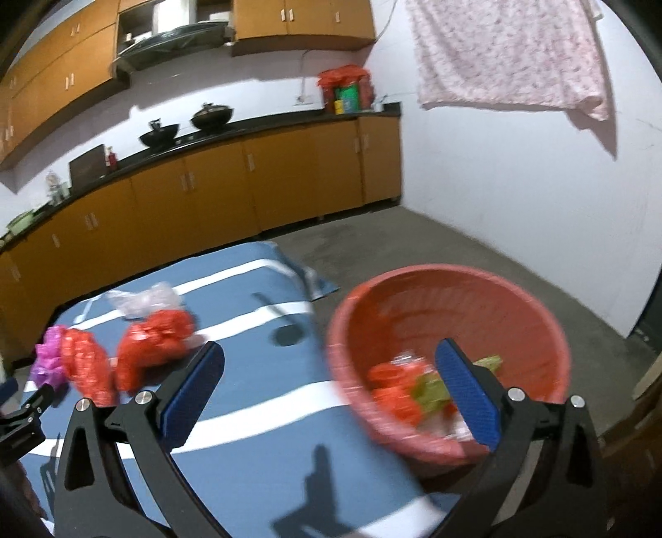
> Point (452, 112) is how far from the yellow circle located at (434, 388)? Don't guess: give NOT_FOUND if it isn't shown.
NOT_FOUND
> How distant is point (271, 174) from the red bags located at (137, 356)? Don't guess: give NOT_FOUND if it isn't shown.
~150.0 centimetres.
> Locate a red basket and estimate the distance from the camera (cm). Don't guess: give NOT_FOUND if it isn't shown.
(447, 315), 37.5 centimetres
